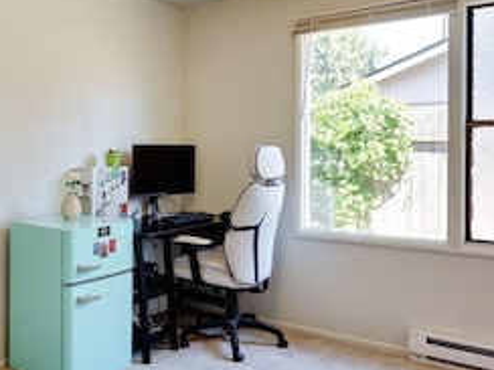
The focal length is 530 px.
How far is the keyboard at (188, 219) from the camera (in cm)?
372.7
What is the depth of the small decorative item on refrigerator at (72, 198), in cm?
316.4
